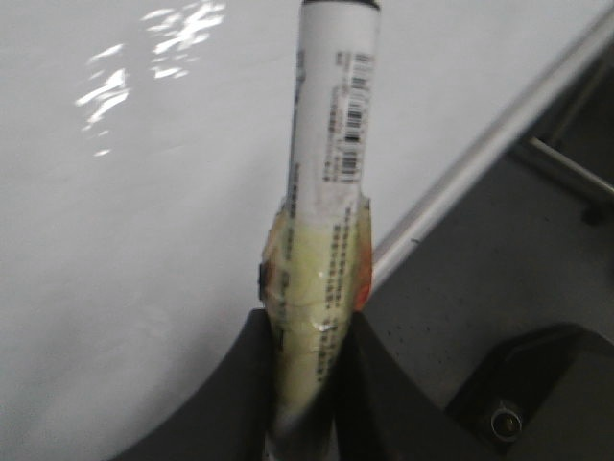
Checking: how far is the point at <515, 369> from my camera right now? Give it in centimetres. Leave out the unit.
91.8
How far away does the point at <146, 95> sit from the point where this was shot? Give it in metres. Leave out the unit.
0.175
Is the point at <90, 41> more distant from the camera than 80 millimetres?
Yep
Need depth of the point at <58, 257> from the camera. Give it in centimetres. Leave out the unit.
17.4
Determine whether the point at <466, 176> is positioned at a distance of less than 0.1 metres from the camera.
Nope
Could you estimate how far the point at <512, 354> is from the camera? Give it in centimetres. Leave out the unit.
94.0
